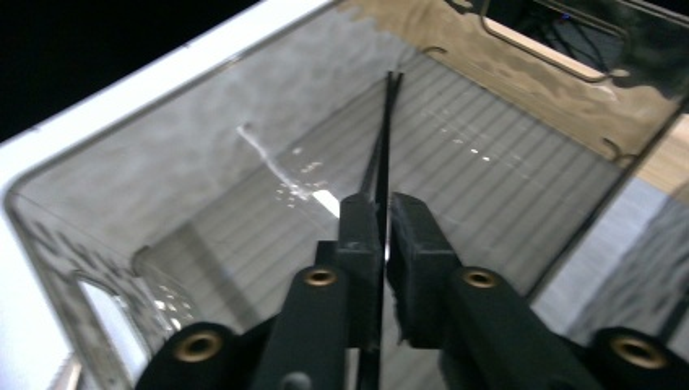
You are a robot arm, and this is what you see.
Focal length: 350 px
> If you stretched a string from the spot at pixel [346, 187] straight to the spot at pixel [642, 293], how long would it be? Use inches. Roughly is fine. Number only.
6
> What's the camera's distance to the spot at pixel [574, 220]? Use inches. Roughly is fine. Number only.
7
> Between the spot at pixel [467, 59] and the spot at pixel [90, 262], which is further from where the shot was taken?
spot at pixel [467, 59]
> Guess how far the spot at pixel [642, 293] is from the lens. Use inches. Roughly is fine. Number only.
7
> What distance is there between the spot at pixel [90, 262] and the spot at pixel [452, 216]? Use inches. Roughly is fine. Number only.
7
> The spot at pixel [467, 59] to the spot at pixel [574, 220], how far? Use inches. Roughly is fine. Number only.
5
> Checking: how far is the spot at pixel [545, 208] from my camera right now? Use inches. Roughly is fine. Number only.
8
